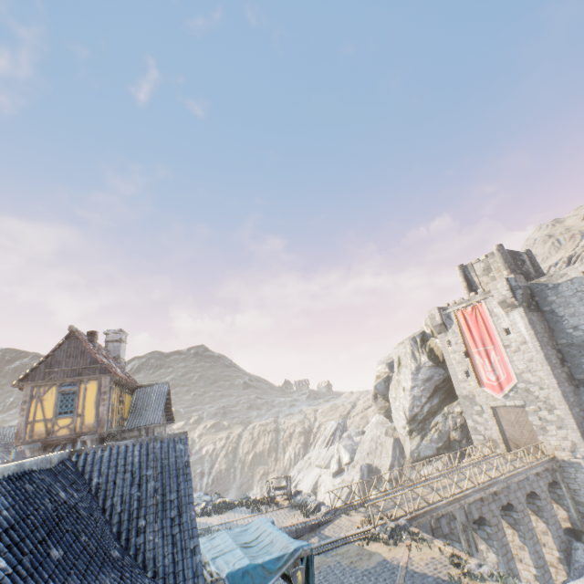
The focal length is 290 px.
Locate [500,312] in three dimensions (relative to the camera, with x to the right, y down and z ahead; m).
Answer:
(19.39, 1.91, 27.16)

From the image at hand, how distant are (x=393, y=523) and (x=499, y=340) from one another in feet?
64.8

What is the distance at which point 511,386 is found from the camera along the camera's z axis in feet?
85.4

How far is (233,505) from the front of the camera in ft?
76.7

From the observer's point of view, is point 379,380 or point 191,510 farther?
point 379,380

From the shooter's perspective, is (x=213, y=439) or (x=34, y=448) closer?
(x=34, y=448)

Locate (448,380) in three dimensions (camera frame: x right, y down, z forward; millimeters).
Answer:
(17904, 10178, 33406)

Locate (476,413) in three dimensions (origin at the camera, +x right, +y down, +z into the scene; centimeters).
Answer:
(1821, 1201, 2878)

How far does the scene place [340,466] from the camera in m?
43.8

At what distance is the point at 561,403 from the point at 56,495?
1234 inches

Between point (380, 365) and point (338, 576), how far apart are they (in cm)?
3609

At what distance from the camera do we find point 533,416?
80.4 feet

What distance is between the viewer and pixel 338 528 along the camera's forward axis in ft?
55.4

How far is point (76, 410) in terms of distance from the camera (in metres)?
16.0

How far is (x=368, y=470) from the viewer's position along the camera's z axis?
127 feet

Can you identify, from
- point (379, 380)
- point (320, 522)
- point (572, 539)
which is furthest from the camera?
point (379, 380)

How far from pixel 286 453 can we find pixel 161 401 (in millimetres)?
48184

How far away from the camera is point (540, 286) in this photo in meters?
26.9

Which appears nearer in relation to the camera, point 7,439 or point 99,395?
point 99,395

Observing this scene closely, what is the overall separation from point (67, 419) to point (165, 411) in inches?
347

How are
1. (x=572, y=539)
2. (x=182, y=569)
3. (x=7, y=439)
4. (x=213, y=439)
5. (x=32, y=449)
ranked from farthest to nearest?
1. (x=213, y=439)
2. (x=7, y=439)
3. (x=572, y=539)
4. (x=32, y=449)
5. (x=182, y=569)

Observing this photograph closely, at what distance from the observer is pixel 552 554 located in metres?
20.3

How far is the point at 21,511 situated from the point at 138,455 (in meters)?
4.84
